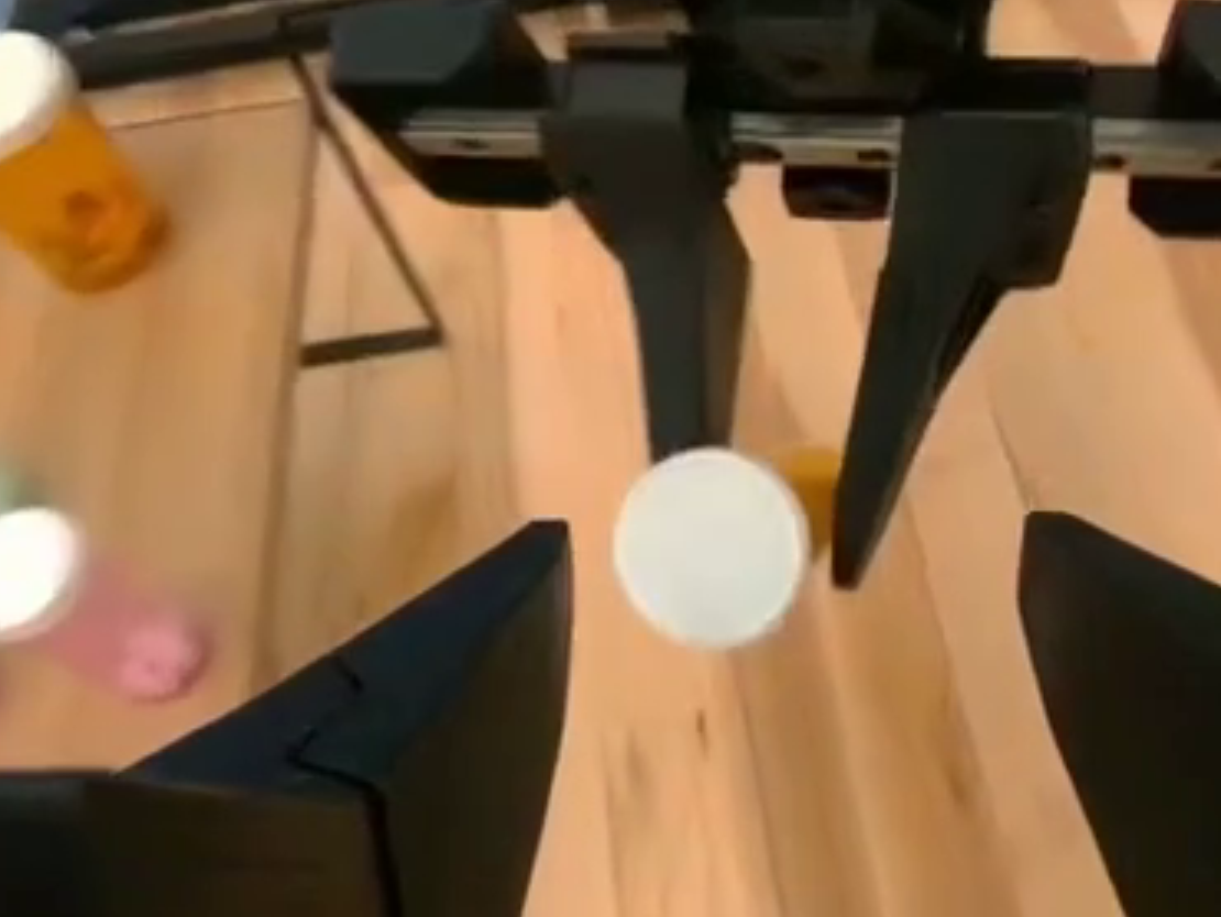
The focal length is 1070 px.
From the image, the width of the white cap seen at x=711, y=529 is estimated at 26 millimeters.
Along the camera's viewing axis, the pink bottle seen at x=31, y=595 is 206 millimeters out.
